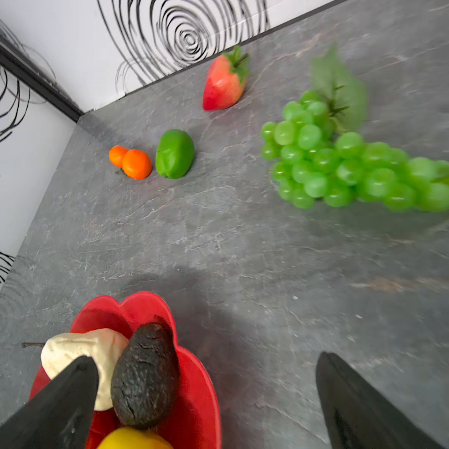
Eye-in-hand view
Query: For a robot that picked up the avocado @ (144, 378), which way would it carry it to reach the red strawberry @ (227, 77), left or right in the frame?
Result: Right
Query: With respect to the camera, is the fruit bowl @ (189, 427) moved farther or closer when it's brought to the red strawberry @ (227, 77)?
Result: Farther
Query: Is the red strawberry @ (227, 77) at a larger or smaller distance from the camera than the avocado @ (144, 378)? Say farther or closer.
Result: Farther
Query: Which way does the fruit bowl @ (189, 427) have to go in the picture to reach the red strawberry @ (227, 77)? Up or down?
Result: Up
